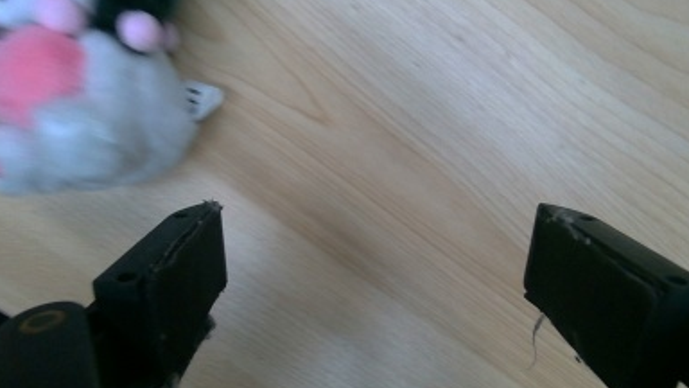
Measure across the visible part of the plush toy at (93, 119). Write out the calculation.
True span ≈ 4.1 cm
Opposite edges: (92, 30), (95, 188)
Span in pixels = √((95 − 92)² + (188 − 30)²) = 158 px
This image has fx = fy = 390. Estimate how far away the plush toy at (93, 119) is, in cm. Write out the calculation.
Distance = focal length × true span ÷ span in pixels = 390 × 4.1 ÷ 158 = 10.1 cm
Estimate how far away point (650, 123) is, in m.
0.159
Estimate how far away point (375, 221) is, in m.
0.156
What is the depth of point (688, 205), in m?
0.165
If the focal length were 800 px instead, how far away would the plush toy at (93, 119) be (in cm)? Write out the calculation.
Distance = focal length × true span ÷ span in pixels = 800 × 4.1 ÷ 158 = 20.8 cm
